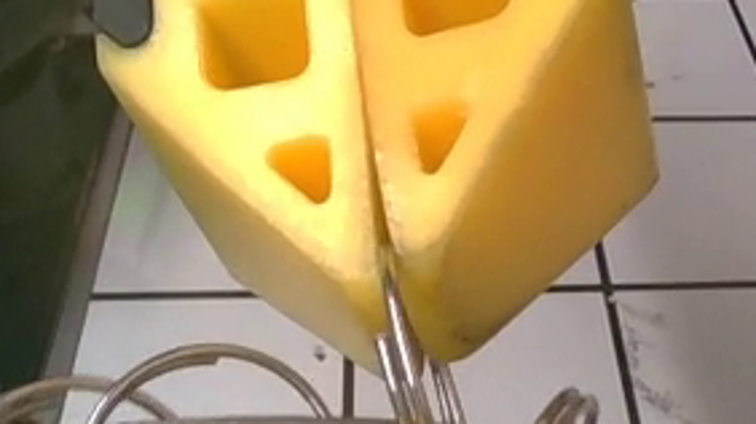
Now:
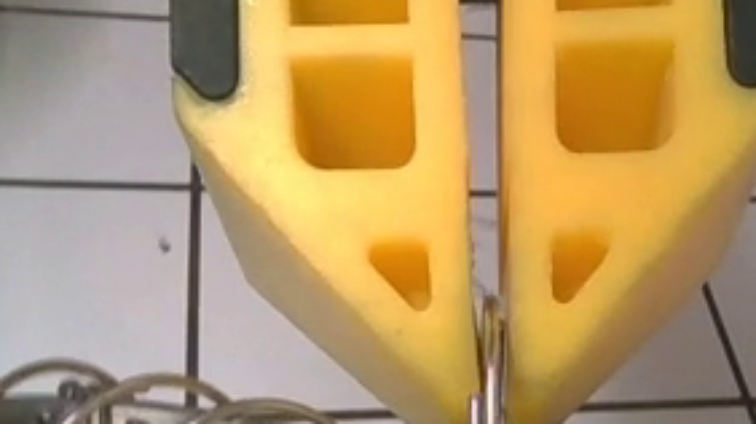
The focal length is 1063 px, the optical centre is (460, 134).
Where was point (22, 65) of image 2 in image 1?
hidden
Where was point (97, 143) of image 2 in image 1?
hidden
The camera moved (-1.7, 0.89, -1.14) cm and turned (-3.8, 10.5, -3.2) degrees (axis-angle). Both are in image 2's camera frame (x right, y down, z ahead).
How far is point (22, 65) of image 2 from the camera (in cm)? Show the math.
Same point in image 1: hidden, so can't triangulate
Depth ~ 43.3 cm
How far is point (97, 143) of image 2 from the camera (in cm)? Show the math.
Same point in image 1: hidden, so can't triangulate
Depth ~ 41.3 cm
